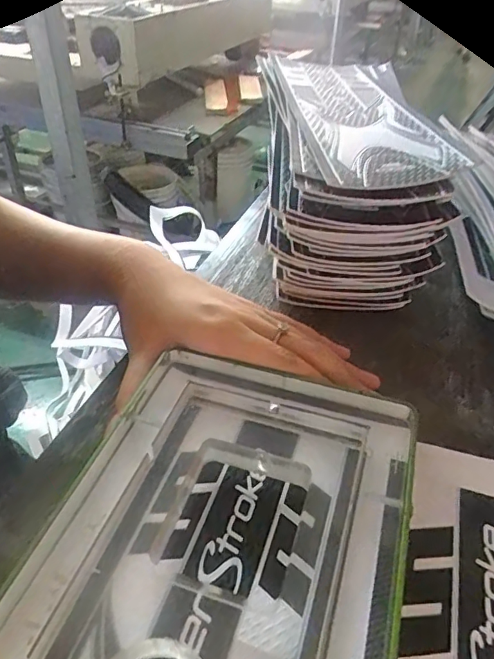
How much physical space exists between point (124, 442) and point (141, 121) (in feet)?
5.430

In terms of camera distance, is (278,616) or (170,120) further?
(170,120)

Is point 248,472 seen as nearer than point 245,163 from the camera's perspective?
Yes

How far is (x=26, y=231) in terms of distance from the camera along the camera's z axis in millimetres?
379

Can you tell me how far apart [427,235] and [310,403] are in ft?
0.417

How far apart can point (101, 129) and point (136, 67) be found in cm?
22.9

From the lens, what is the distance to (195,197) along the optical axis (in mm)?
2575

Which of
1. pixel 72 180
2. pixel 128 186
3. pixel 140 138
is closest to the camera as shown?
pixel 72 180

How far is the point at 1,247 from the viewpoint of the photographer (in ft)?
1.293

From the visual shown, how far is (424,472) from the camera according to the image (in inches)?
9.64

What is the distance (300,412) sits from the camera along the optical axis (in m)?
0.252

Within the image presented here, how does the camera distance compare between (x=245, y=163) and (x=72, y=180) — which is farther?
(x=245, y=163)

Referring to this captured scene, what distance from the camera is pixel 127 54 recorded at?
1661 millimetres

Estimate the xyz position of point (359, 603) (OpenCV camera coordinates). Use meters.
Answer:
(0.041, 0.101, 0.189)

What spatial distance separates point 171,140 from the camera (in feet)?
5.579

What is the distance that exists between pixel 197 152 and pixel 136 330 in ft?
5.601

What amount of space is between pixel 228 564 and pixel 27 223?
285mm

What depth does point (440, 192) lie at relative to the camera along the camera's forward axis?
272mm

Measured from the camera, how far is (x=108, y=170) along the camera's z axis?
2.185m

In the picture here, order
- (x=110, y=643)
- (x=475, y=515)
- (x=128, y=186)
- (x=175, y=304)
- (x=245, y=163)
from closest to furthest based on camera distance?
1. (x=110, y=643)
2. (x=475, y=515)
3. (x=175, y=304)
4. (x=128, y=186)
5. (x=245, y=163)

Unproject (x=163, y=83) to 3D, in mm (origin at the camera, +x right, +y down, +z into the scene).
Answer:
(-301, -888, 1856)

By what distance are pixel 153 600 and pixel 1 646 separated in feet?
0.171

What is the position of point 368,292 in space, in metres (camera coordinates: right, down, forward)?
(0.080, -0.024, 0.339)
